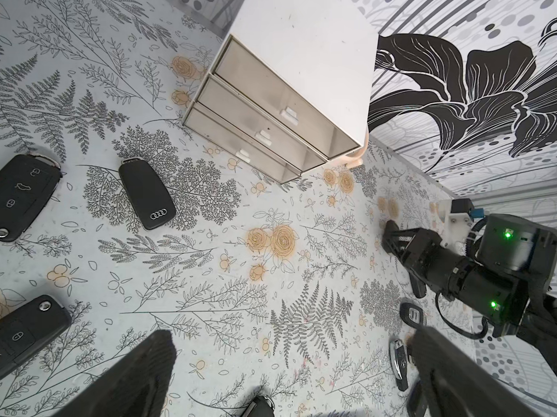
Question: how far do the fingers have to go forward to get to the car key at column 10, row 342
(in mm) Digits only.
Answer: 53

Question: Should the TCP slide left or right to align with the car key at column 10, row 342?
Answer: left

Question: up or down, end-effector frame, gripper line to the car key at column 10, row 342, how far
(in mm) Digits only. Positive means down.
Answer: 79

